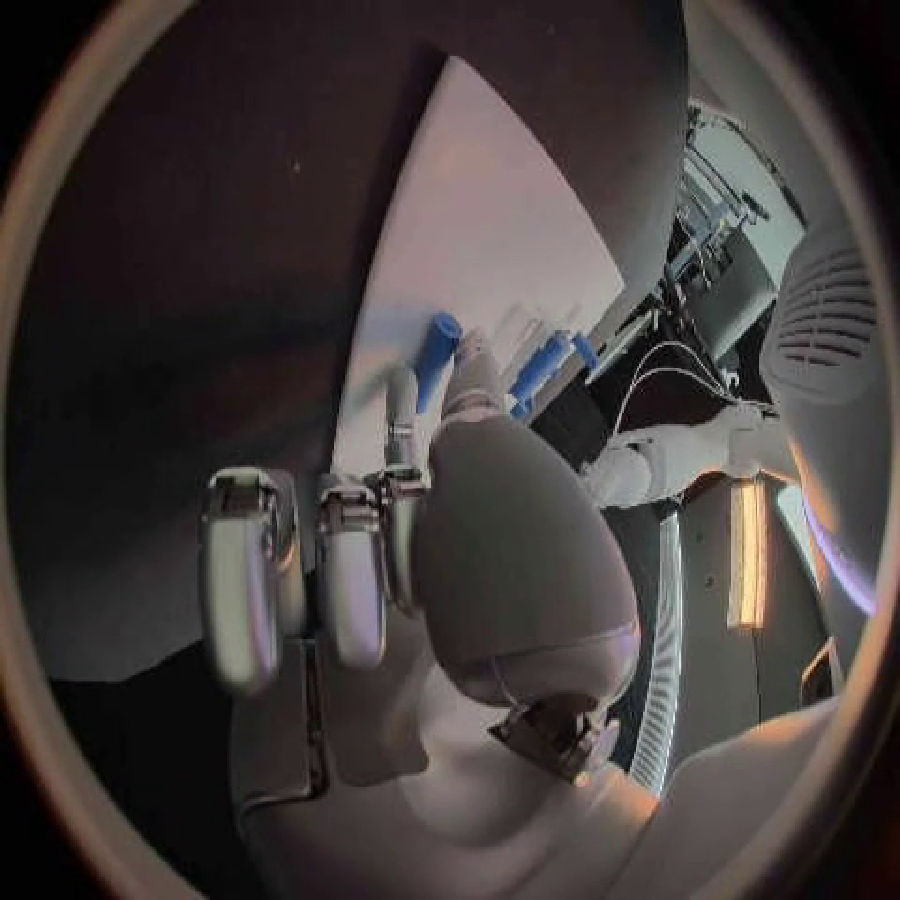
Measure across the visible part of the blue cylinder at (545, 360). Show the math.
Real size ≈ 6.0 cm
Edges: (513, 396), (566, 338)
Size in pixels = √((566 - 513)² + (396 - 338)²) = 79 px
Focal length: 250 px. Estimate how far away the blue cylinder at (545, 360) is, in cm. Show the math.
Distance = focal length × real size / size in pixels = 250 × 6.0 / 79 = 19.0 cm
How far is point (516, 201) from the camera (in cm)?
8.3
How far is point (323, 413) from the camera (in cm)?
11.5
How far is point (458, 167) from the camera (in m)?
0.060
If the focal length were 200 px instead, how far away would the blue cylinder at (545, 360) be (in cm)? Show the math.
Distance = focal length × real size / size in pixels = 200 × 6.0 / 79 = 15.2 cm
